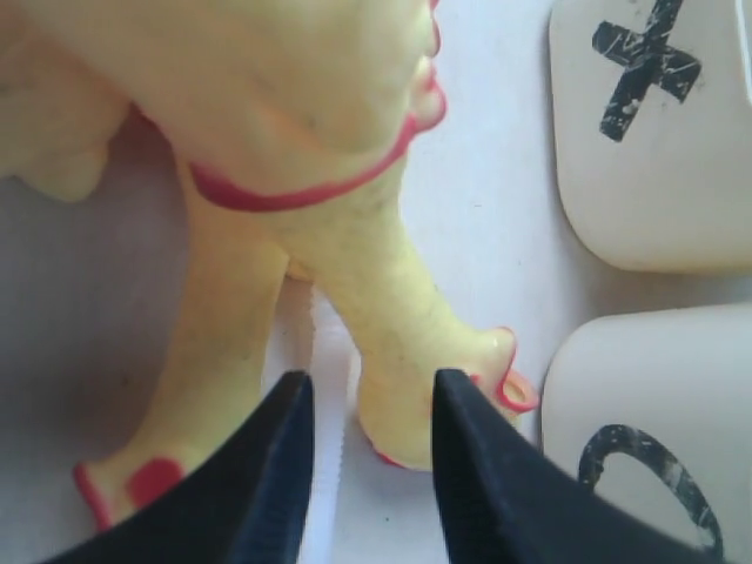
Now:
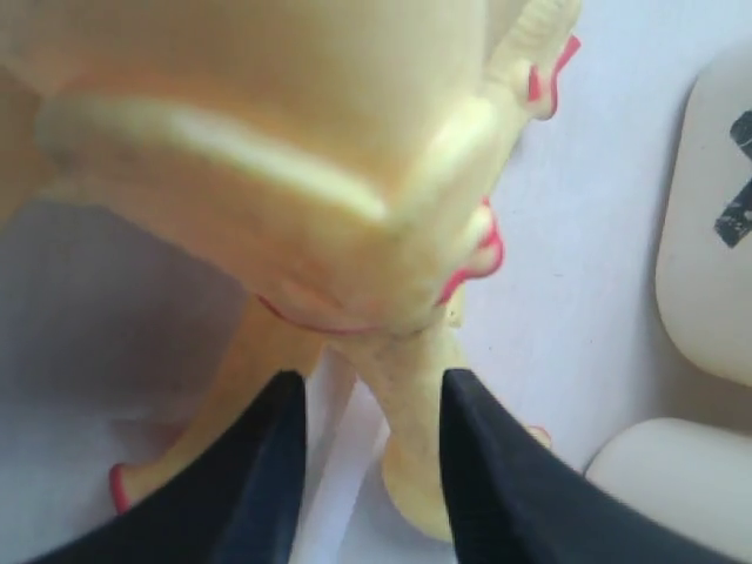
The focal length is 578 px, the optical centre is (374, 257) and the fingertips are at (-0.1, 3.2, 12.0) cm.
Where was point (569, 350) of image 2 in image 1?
[502, 272]
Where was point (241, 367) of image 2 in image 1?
[197, 323]
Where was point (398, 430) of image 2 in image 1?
[371, 349]
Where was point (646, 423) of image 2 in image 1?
[584, 327]
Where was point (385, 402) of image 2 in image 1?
[355, 316]
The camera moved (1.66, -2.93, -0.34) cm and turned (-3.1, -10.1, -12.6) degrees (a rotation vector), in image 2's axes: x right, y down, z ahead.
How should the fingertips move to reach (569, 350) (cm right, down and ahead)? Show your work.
In image 1: (502, 272)
Lens distortion: small
Without the rotation = (502, 272) rotated by (3.1, 10.1, 12.6) degrees = (610, 282)
Shift in y = 282 - 350 = -68 px
Pixels from centre = 282 - 257 = 25 px
Depth = (focal length · move down - pixels from centre · move ahead) / shift = (578 · (-2.93) - 25 · (-0.34)) / (-68) = (-1693.54 - (-8.5)) / (-68) = -1685.04 / (-68) = 24.8 cm
Right of the camera = (x - centre x) · depth / focal length = (569 - 374) · 24.8 / 578 = 8.4 cm
Down from the camera = (y - centre y) · depth / focal length = (350 - 257) · 24.8 / 578 = 4.0 cm
From the fingertips = (right, down, depth) - fingertips = (8.4, 4.0, 24.8) - (-0.1, 3.2, 12.0) = (8.5, 0.8, 12.8) cm
Between the fingers? no
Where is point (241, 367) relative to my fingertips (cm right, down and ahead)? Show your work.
In image 1: (197, 323)
Lens distortion: small
Without the rotation = (197, 323) rotated by (3.1, 10.1, 12.6) degrees = (297, 262)
Shift in y = 262 - 367 = -105 px
Pixels from centre = 262 - 257 = 5 px
Depth = (focal length · move down - pixels from centre · move ahead) / shift = (578 · (-2.93) - 5 · (-0.34)) / (-105) = (-1693.54 - (-1.7)) / (-105) = -1691.84 / (-105) = 16.1 cm
Right of the camera = (x - centre x) · depth / focal length = (241 - 374) · 16.1 / 578 = -3.7 cm
Down from the camera = (y - centre y) · depth / focal length = (367 - 257) · 16.1 / 578 = 3.1 cm
From the fingertips = (right, down, depth) - fingertips = (-3.7, 3.1, 16.1) - (-0.1, 3.2, 12.0) = (-3.6, -0.1, 4.1) cm
Between the fingers? no
